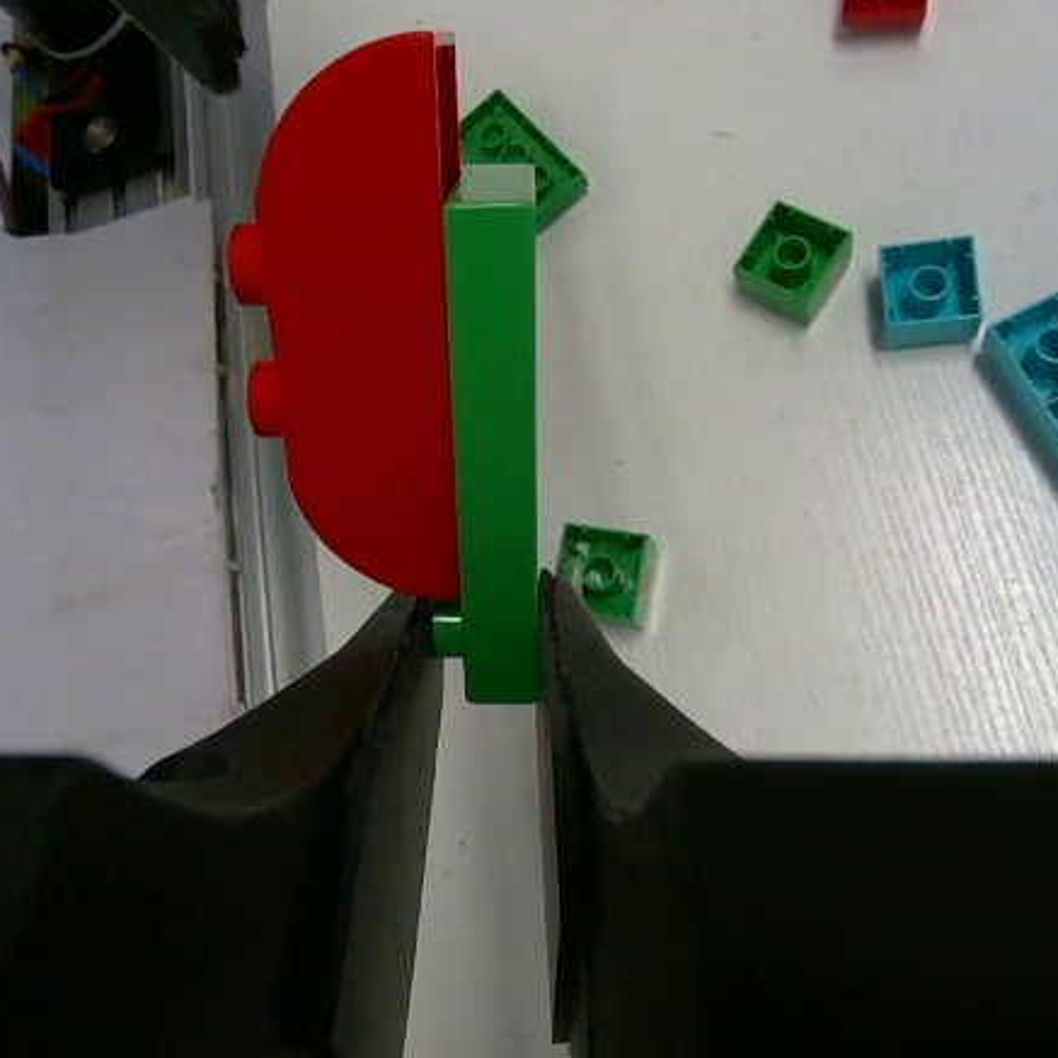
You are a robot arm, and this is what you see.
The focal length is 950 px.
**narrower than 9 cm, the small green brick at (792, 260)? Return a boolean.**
True

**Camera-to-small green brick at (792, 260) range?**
35.8 cm

